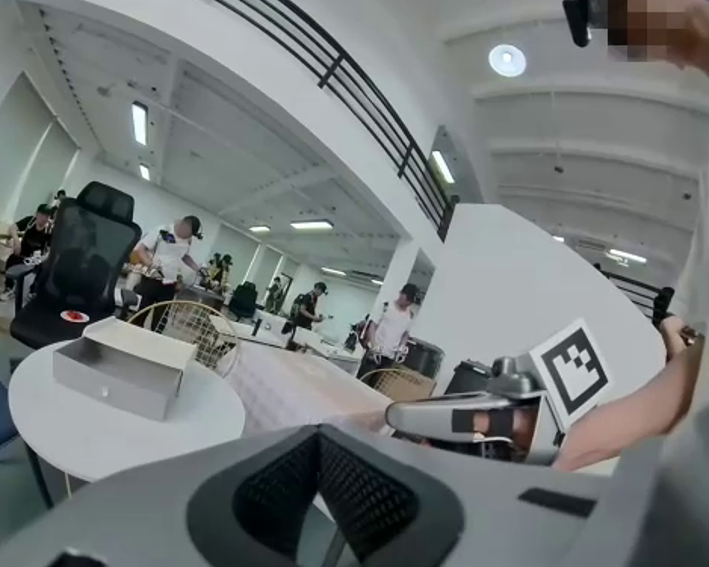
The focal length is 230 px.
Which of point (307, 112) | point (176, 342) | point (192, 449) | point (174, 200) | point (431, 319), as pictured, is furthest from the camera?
point (174, 200)

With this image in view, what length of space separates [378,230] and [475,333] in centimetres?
231.2

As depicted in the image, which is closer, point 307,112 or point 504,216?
point 307,112

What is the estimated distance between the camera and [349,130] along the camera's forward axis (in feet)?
6.928

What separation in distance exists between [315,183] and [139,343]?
323.8 centimetres

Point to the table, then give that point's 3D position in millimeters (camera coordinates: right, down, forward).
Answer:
(139, 430), at (-337, 227, 220)

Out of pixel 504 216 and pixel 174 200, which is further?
pixel 174 200

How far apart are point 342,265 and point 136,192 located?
17.776ft

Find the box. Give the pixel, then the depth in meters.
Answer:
[124, 369], 0.325 meters

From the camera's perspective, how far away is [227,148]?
2793 mm

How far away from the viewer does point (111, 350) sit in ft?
1.040

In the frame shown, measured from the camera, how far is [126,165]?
359.5 cm

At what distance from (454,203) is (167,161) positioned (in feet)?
18.312

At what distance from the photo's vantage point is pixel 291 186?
3.168 metres

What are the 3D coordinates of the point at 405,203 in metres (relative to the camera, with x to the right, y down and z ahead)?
(0.666, -1.029, 2.918)

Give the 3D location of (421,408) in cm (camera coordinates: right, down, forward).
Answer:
(5.7, 10.1, 16.9)

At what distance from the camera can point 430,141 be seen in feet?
11.946

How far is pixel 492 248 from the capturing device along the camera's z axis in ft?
11.497

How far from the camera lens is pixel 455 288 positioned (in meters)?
3.533
